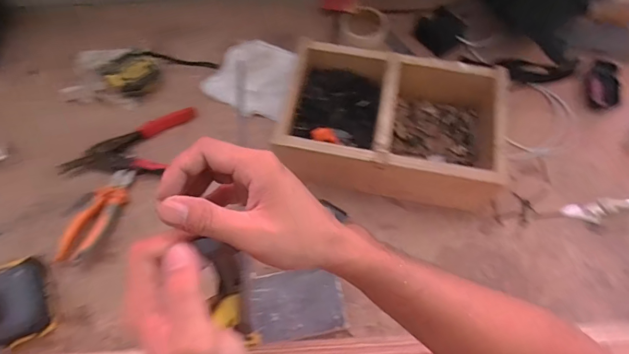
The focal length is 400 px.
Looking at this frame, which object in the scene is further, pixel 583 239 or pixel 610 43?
pixel 610 43

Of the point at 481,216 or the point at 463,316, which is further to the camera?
the point at 481,216

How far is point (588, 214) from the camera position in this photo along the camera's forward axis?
2.164ft

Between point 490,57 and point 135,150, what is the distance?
0.68 m

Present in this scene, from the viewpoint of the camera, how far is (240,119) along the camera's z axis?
735 mm

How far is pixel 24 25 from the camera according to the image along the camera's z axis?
0.83 meters

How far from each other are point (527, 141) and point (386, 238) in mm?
312

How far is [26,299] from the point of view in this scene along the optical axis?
0.56 m

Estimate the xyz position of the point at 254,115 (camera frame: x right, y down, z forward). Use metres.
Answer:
(-0.110, -0.114, 0.737)

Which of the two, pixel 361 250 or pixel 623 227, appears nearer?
pixel 361 250

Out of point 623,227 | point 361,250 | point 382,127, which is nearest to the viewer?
point 361,250

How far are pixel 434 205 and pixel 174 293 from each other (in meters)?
0.51

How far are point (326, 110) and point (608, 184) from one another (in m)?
0.51

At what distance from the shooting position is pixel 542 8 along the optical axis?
74.6cm

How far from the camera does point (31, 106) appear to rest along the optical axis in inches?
29.15

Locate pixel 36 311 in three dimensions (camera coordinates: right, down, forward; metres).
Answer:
(-0.395, 0.191, 0.567)

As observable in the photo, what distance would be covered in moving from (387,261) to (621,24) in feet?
2.81

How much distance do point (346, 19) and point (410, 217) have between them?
17.08 inches

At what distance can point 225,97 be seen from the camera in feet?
2.46

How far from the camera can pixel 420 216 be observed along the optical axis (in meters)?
0.67

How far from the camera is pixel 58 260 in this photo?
594 millimetres

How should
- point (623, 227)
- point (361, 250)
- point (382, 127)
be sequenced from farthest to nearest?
1. point (623, 227)
2. point (382, 127)
3. point (361, 250)

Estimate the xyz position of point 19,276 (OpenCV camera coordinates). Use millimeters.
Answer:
(-415, 140, 562)
